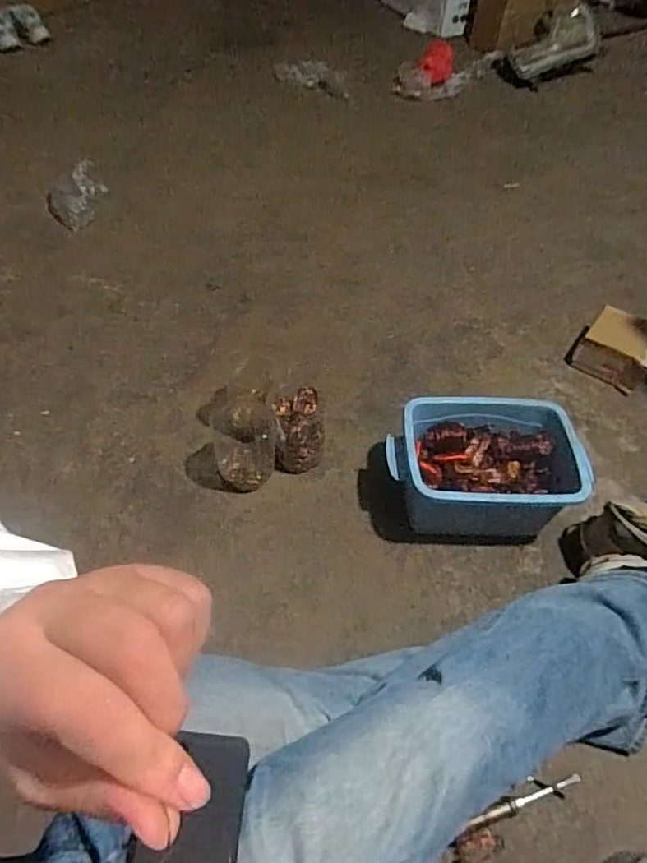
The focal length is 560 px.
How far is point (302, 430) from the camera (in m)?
0.962
